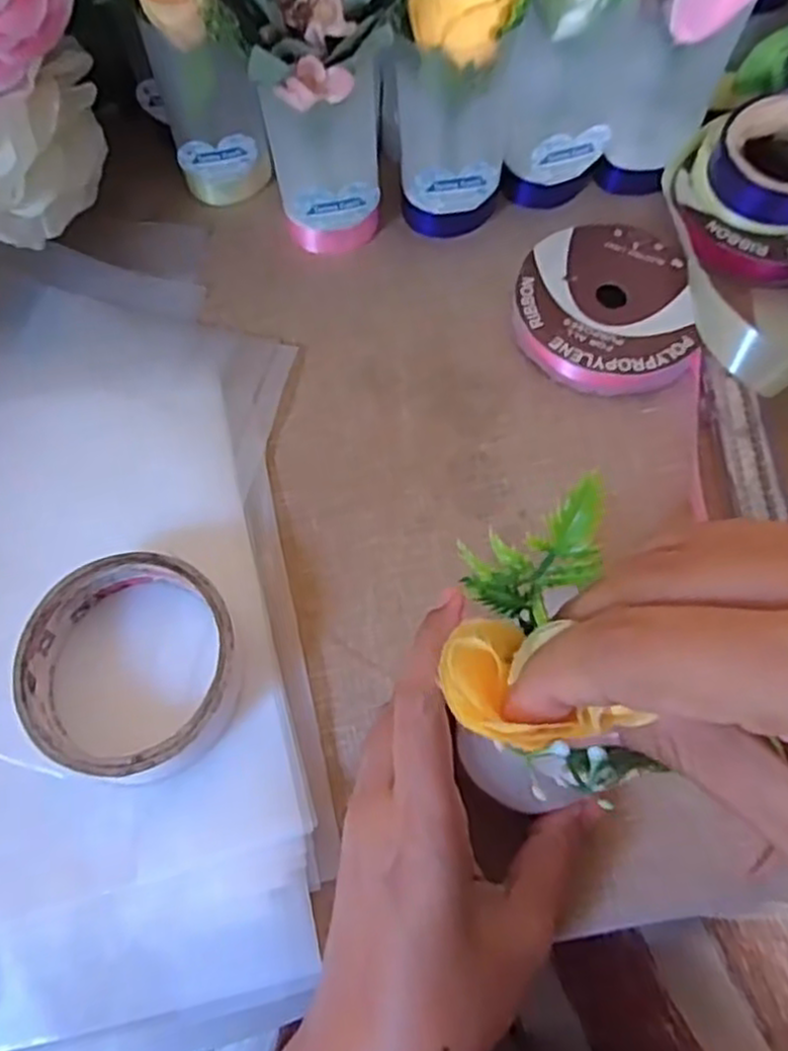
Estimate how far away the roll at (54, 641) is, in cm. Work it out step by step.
Edge pixels: (129, 552), (128, 781)
Actual size ≈ 9.1 cm
Apparent size = √((129 - 128)² + (781 - 552)²) = 229 px
Focal length ≈ 730 px
Depth = focal length · actual size / apparent size = 730 · 9.1 / 229 = 29.0 cm
